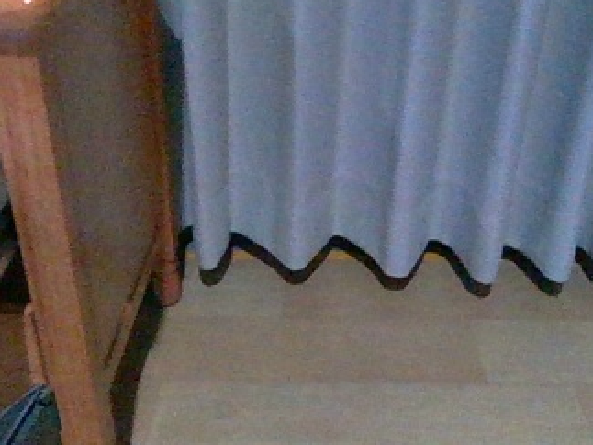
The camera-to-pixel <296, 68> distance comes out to 90 centimetres.
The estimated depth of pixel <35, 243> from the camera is 53 centimetres.
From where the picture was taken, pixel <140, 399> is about 87 centimetres away.
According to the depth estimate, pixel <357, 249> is 113 centimetres from the camera.
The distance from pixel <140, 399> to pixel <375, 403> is 28 centimetres.
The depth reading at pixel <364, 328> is 99 centimetres.
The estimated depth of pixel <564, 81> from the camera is 94 centimetres.
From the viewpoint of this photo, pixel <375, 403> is 86 centimetres away.
